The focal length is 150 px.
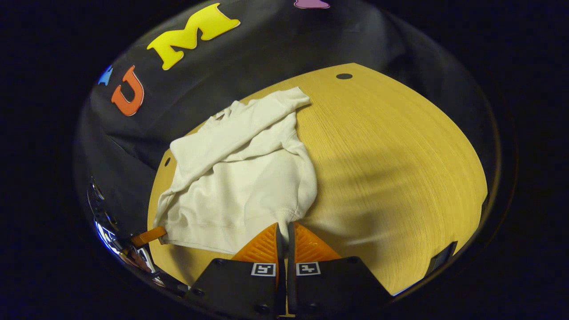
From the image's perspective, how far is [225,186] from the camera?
0.24 meters

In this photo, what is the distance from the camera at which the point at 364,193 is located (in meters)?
0.17

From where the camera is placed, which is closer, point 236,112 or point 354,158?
point 354,158

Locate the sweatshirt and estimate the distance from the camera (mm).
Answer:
(240, 178), 253 mm

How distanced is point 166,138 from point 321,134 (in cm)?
83.9

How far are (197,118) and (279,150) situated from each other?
568mm

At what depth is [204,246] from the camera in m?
0.19

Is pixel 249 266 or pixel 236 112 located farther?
pixel 236 112

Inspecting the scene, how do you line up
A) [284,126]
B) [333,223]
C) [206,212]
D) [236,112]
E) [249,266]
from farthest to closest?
[236,112], [284,126], [206,212], [333,223], [249,266]

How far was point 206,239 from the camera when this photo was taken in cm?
19.4

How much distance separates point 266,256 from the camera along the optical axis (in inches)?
3.19

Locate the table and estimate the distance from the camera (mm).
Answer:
[391, 169], 166 mm

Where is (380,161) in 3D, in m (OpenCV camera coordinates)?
(0.144, -0.004, 0.180)

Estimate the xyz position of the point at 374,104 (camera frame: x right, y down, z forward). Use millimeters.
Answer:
(198, -148, 242)

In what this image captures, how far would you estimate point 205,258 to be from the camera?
181 millimetres

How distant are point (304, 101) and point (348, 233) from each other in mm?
308

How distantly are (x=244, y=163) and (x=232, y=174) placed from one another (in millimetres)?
34

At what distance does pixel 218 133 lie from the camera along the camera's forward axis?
338 mm

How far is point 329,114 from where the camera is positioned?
0.28 meters
